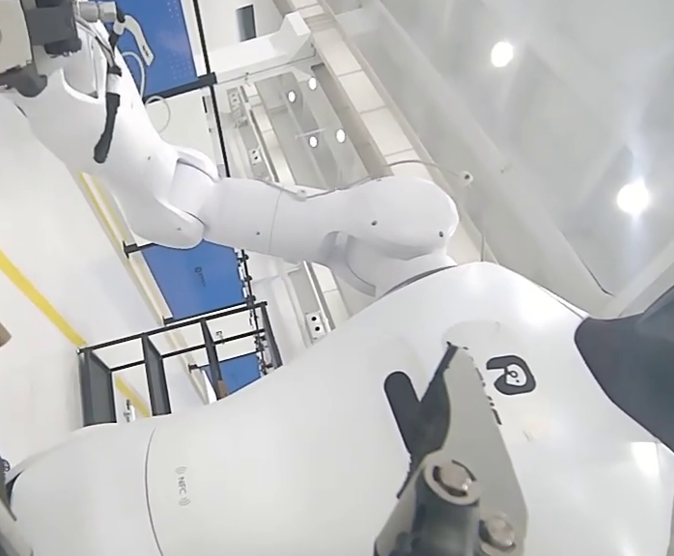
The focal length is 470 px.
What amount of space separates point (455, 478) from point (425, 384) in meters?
0.315

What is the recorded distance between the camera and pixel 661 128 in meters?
3.925

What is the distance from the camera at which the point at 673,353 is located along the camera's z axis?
1.526 ft

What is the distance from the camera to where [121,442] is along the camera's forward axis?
46.9 centimetres

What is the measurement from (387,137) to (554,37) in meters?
1.899

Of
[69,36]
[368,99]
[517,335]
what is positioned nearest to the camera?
[69,36]

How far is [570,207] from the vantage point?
4.709 metres

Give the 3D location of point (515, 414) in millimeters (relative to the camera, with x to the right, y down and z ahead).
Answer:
(126, 99, 369)

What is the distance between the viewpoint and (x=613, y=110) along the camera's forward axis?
415.1 cm

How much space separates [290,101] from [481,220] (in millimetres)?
2823

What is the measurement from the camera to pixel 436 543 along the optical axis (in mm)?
72

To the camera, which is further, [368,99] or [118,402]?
[368,99]

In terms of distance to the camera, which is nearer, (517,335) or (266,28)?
(517,335)

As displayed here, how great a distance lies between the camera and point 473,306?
0.434 m

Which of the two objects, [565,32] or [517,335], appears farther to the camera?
[565,32]

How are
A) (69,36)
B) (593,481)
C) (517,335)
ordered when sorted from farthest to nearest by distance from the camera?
(517,335), (593,481), (69,36)

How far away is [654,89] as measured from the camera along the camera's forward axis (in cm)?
388.0

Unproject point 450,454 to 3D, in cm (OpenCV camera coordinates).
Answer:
(2.2, 3.4, 9.5)

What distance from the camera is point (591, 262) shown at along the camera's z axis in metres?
4.706

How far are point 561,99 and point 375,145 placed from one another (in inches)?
75.08

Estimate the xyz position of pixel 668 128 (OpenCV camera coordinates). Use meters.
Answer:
(2.260, -1.021, 3.896)

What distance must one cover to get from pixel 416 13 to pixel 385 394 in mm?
5749

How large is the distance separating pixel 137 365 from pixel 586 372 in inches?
117.73
